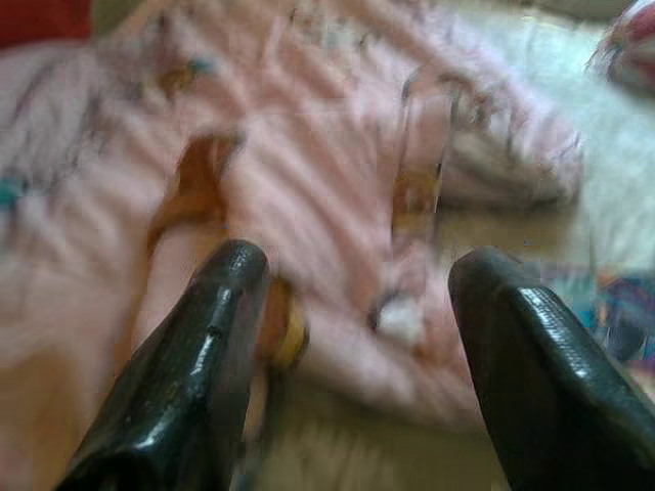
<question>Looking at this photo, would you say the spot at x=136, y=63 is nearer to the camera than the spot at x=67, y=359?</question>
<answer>Nope.</answer>
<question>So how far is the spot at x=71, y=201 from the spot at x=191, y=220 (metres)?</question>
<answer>Roughly 0.133 m.</answer>
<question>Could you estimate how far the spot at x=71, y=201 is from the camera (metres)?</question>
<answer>Close to 0.367 m.</answer>
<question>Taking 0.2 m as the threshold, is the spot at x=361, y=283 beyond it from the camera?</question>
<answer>Yep.</answer>
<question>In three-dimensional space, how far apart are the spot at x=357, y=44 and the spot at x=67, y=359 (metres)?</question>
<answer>0.729 m</answer>
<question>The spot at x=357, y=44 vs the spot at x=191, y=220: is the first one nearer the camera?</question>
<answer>Nope.</answer>
